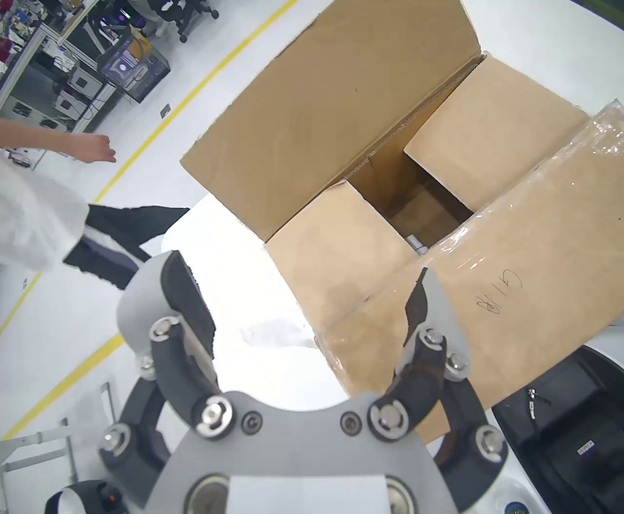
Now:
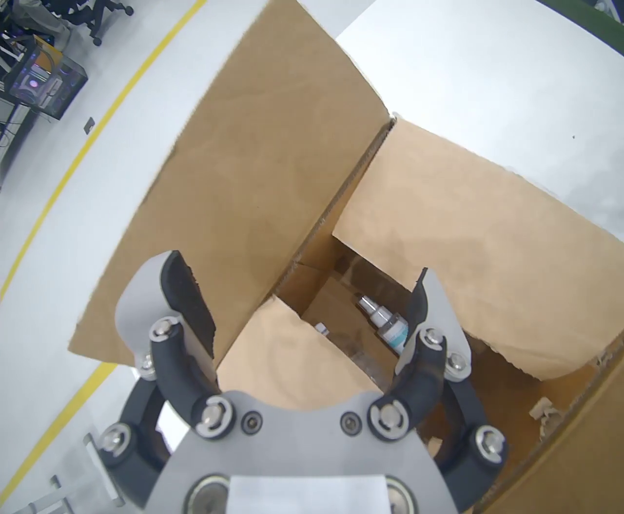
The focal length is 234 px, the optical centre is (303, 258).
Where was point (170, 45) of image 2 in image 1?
[247, 47]
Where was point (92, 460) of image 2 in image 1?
[103, 408]
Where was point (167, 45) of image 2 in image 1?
[245, 47]
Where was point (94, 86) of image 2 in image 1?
[175, 77]
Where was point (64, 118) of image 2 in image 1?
[143, 102]
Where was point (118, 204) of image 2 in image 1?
[178, 181]
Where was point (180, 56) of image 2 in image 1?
[254, 58]
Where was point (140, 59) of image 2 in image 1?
[218, 58]
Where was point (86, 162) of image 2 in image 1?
[156, 141]
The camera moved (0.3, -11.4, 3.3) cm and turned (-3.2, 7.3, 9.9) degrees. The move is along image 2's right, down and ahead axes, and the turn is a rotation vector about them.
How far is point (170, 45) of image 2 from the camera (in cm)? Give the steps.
Match in image 1: (247, 47)
Lens distortion: too large to triangulate
Estimated depth ~ 142.2 cm
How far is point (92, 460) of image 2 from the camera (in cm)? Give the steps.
Match in image 1: (103, 408)
Lens distortion: too large to triangulate
Estimated depth ~ 129.6 cm
